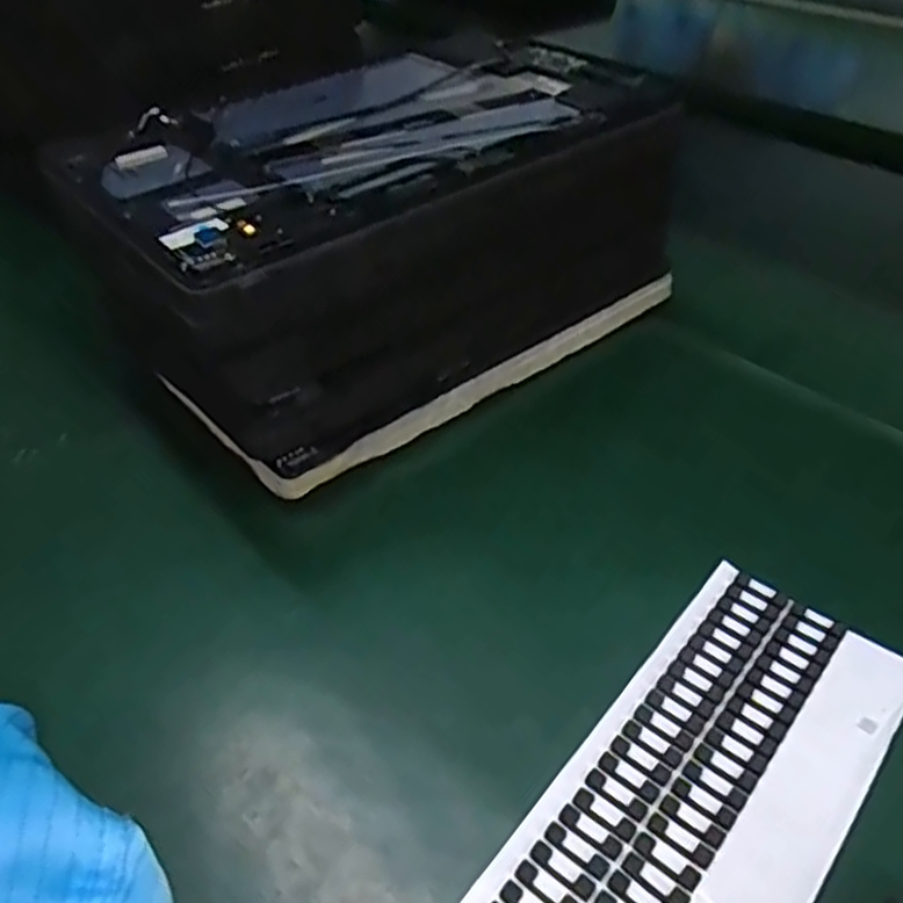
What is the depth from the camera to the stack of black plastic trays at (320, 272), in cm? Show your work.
Edges: (145, 358), (669, 93)
Actual size parallel to the image plane ≈ 27.2 cm
Size in the image = √((669 − 145)² + (358 − 93)²) = 587 px
Focal length ≈ 810 px
Distance = focal length × actual size ÷ size in the image = 810 × 27.2 ÷ 587 = 37.5 cm
